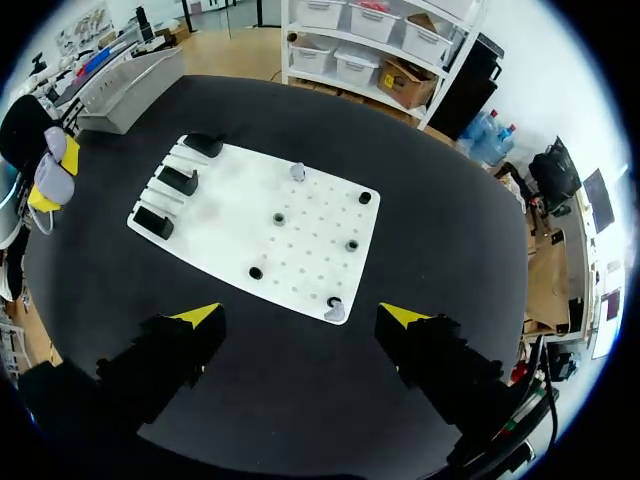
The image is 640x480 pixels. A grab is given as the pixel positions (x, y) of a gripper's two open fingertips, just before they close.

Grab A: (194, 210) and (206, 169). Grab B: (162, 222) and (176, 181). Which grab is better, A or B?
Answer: A

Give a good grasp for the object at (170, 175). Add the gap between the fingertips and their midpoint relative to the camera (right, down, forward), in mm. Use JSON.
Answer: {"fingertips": [[173, 199], [191, 171]], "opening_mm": 43, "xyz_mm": [-152, -59, 221]}

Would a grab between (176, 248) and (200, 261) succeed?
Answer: No

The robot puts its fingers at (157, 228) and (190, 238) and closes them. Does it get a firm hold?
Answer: Yes

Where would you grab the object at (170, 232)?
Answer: [[158, 259], [186, 208]]

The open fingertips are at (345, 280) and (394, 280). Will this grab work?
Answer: No

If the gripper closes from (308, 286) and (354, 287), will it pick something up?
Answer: No

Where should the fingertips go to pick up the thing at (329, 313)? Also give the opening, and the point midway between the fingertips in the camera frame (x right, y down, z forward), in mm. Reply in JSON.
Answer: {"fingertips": [[305, 311], [352, 314]], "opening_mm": 45, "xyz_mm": [21, 75, 188]}

